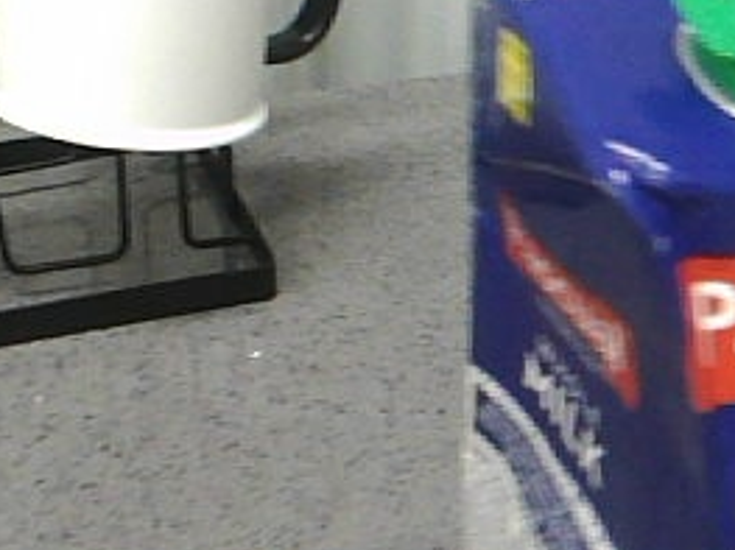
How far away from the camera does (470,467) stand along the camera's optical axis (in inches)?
11.29

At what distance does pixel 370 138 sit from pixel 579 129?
1.386 feet

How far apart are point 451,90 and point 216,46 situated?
0.26m

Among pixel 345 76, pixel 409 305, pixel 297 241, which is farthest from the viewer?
pixel 345 76

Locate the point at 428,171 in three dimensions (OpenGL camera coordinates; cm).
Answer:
(2.6, 4.4, -58.2)

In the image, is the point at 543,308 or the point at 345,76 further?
the point at 345,76

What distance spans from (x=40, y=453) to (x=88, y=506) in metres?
0.03

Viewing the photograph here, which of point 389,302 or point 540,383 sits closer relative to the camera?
point 540,383

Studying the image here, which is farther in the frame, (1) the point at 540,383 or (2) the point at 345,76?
(2) the point at 345,76

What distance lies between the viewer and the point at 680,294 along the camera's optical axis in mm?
186

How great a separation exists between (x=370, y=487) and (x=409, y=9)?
316 millimetres

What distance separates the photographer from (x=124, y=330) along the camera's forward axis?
1.558 ft

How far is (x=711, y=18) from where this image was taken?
18.7 cm

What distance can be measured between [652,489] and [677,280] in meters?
0.04

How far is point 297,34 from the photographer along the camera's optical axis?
471 mm

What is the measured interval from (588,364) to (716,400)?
0.04 m

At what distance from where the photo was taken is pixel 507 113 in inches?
8.38

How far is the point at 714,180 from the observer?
0.18 m

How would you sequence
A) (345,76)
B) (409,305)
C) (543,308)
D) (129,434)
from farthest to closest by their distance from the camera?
(345,76)
(409,305)
(129,434)
(543,308)

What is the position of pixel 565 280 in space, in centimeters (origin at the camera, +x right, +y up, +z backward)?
(3.1, -0.1, -22.2)

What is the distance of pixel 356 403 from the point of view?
0.44 meters

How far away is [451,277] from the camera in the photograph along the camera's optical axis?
20.04 inches

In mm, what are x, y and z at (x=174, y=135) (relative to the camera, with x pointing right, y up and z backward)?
(-58, 42, -408)
